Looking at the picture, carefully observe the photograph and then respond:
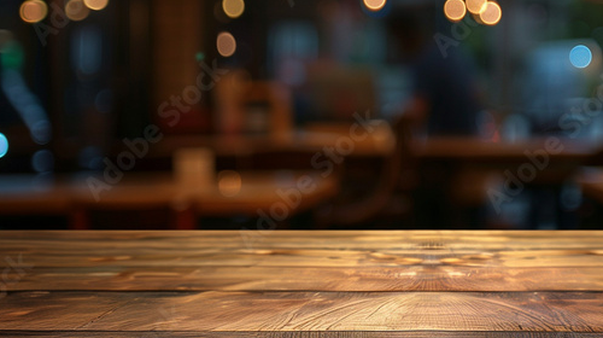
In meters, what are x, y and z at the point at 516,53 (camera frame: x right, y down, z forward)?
(3.34, -1.78, 9.80)

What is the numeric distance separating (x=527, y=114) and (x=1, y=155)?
585cm

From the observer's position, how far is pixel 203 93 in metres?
5.97

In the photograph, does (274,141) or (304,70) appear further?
(304,70)

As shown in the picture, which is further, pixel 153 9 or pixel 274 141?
pixel 153 9

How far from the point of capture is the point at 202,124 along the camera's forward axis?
165 inches

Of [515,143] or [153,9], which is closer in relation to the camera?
[515,143]

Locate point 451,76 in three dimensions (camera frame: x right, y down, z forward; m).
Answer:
(1.00, -0.61, 4.29)

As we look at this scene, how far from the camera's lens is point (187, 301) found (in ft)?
3.12

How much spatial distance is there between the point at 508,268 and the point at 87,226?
67.8 inches

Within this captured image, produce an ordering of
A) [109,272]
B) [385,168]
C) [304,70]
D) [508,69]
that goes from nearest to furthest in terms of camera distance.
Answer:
[109,272] → [385,168] → [304,70] → [508,69]

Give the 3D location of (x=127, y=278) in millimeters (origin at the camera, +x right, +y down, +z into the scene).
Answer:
(-261, 165, 1104)

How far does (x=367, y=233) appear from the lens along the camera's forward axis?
1.37m

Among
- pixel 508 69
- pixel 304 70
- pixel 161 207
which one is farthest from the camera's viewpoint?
pixel 508 69

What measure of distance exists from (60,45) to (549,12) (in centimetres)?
790

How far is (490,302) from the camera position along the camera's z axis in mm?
865

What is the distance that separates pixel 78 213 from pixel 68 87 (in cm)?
313

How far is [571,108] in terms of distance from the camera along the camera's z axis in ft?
28.4

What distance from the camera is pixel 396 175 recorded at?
3.08 metres

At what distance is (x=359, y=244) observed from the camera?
128cm

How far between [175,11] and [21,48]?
4.00 feet

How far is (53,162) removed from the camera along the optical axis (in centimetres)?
499

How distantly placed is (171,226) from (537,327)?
173cm
